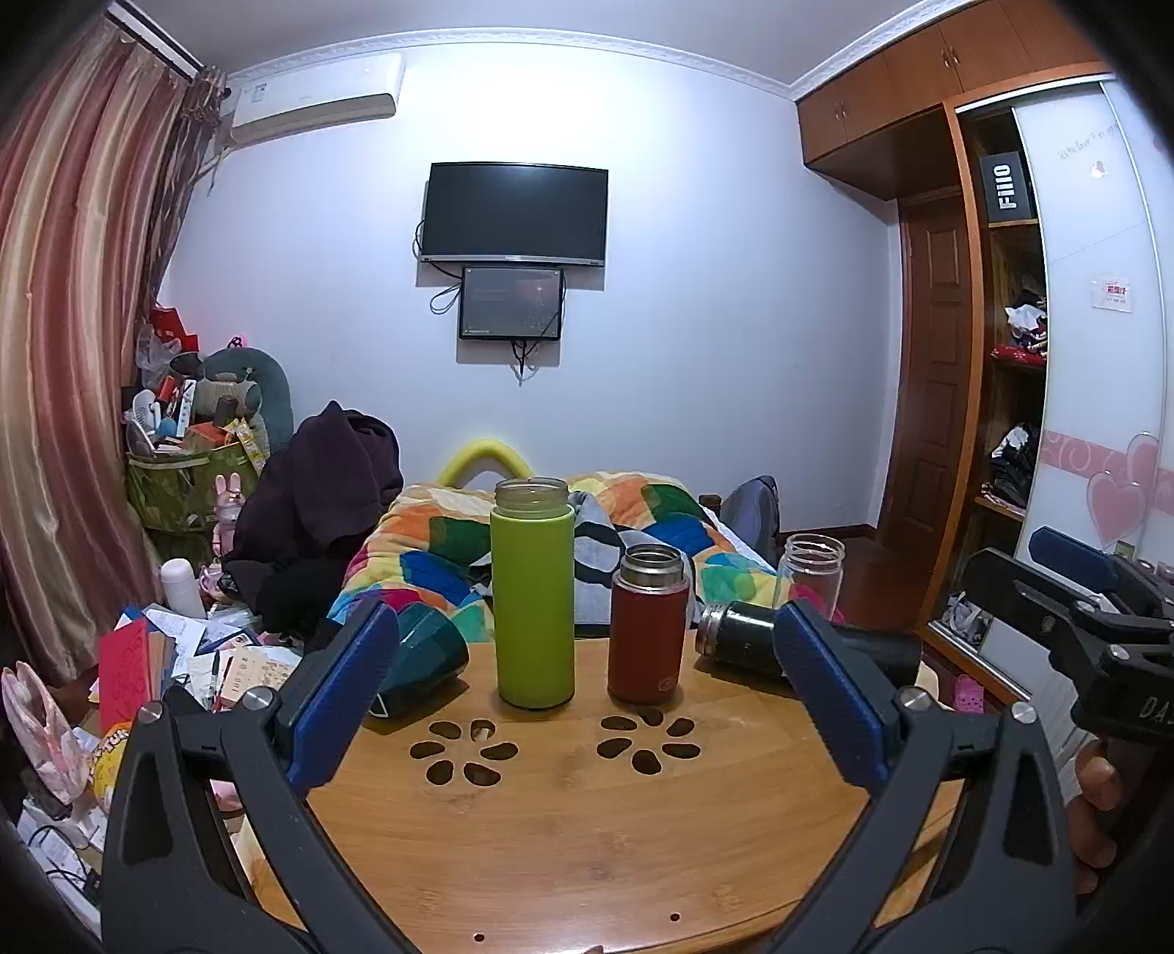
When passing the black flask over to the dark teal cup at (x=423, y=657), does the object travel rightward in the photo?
no
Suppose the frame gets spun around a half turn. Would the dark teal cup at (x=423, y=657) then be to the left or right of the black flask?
right
